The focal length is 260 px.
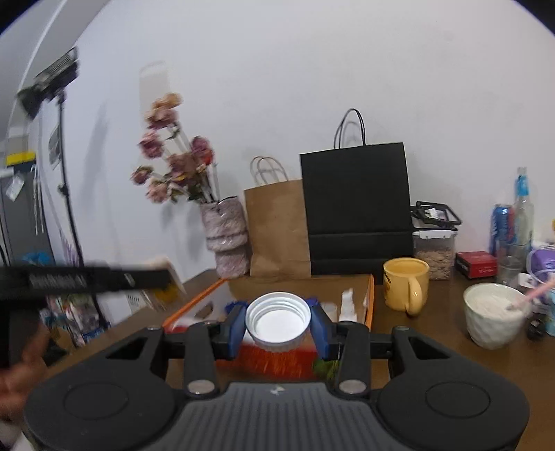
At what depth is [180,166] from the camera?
61.8 cm

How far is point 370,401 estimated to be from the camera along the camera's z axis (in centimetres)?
5.2

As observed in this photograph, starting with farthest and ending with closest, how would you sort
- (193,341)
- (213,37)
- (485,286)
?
(213,37)
(485,286)
(193,341)

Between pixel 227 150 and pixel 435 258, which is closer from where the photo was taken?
pixel 435 258

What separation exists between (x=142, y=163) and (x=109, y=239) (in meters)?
0.57

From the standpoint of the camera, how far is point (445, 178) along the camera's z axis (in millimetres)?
544

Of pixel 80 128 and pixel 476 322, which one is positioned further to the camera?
pixel 80 128

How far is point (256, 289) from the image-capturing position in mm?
574

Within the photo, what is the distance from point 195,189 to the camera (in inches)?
28.65

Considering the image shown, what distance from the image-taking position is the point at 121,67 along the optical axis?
0.87 metres

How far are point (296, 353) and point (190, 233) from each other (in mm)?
768

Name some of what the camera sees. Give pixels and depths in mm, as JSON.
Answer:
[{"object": "small white spray bottle", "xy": [347, 305], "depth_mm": 354}, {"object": "white screw cap", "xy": [277, 320], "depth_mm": 136}, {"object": "yellow mug", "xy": [406, 289], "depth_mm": 432}, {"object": "white bowl", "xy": [496, 317], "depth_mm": 250}]

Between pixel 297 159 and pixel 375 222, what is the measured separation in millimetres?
292

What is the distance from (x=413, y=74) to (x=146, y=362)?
0.75 m

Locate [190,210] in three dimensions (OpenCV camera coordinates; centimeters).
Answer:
(-32.7, -14.9, 92.0)

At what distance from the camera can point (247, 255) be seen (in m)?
0.81

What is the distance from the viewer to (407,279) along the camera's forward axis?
1.405ft

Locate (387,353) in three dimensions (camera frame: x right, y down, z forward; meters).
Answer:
(0.041, 0.039, 0.085)
